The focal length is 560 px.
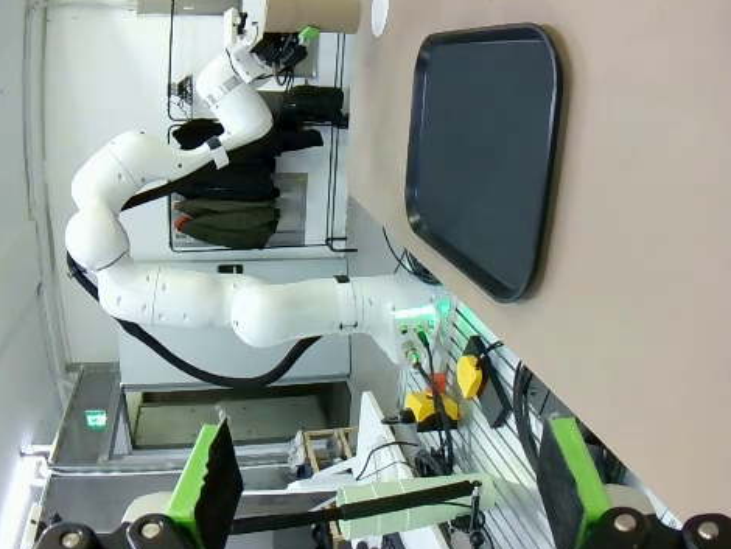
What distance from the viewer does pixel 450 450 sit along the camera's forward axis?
985 mm

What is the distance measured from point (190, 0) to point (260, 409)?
3.755 metres

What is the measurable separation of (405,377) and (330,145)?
3.477 m

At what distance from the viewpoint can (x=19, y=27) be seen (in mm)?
3136

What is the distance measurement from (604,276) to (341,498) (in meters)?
0.530

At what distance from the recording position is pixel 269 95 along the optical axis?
4.091 meters

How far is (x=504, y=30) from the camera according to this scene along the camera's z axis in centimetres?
49.6

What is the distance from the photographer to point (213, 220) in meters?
4.036

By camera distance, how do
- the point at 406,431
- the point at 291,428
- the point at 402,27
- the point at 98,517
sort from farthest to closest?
the point at 291,428
the point at 98,517
the point at 406,431
the point at 402,27

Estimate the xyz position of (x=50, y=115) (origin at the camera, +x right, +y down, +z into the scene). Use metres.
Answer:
(-2.449, -1.230, 3.795)

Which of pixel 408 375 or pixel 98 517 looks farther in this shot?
pixel 98 517

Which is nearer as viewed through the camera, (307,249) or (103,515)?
(103,515)

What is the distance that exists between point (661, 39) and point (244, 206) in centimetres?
391.0

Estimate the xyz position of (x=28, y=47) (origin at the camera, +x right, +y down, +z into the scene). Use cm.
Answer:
(-243.0, -163.2, 332.9)

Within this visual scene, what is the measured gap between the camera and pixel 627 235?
371mm

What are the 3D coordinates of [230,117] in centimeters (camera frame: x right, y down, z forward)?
(-26.4, -30.8, 105.8)

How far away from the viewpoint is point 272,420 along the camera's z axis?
5301mm

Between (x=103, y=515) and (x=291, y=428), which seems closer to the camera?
(x=103, y=515)

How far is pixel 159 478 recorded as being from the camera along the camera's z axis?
3422 millimetres

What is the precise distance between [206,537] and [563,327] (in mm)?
401

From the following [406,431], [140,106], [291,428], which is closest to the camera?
[406,431]

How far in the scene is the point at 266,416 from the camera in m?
5.325

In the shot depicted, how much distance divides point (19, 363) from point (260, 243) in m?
1.993
